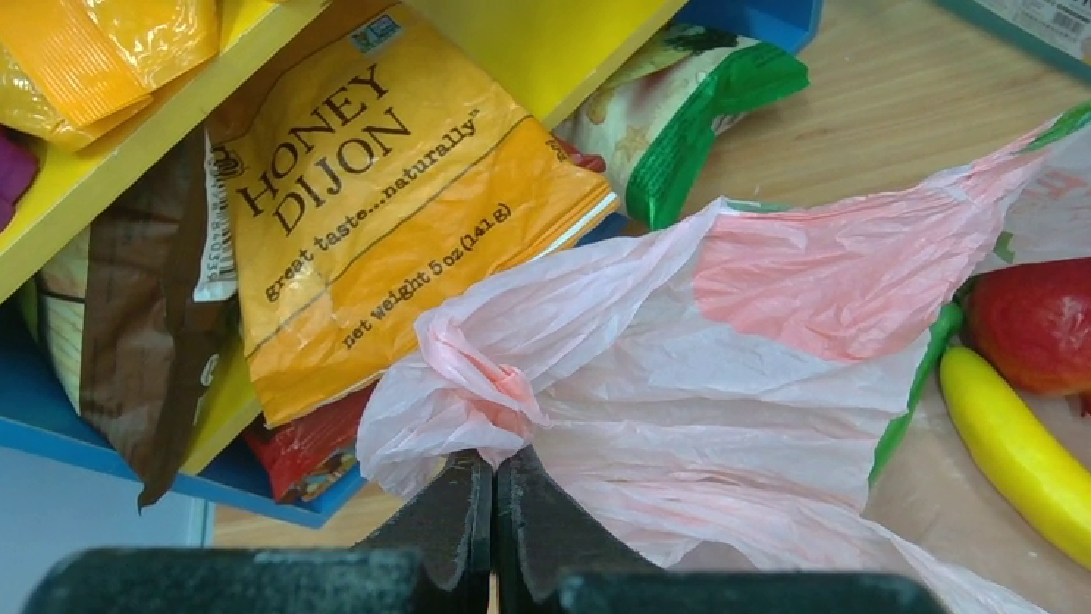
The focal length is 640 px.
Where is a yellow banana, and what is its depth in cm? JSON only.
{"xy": [1046, 484], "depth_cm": 29.2}
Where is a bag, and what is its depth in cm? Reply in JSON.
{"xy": [699, 366], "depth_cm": 14.7}
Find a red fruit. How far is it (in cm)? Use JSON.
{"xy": [1041, 304], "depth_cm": 29.7}
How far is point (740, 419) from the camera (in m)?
0.149
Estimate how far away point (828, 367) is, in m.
0.145
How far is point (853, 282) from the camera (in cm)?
14.6
